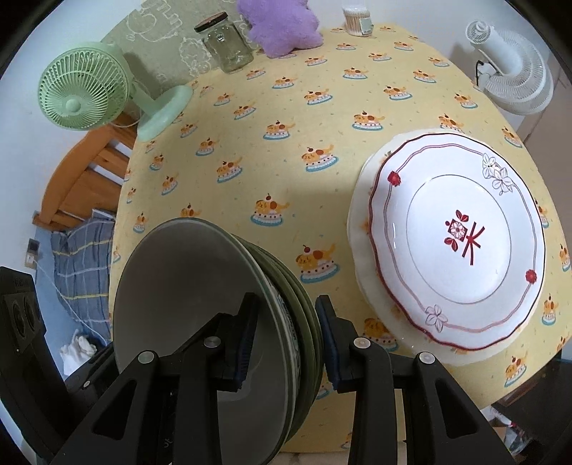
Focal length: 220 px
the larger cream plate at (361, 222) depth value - 0.154 m.
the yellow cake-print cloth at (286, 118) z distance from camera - 0.259 m.
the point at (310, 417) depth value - 0.160 m.
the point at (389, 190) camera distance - 0.147 m.
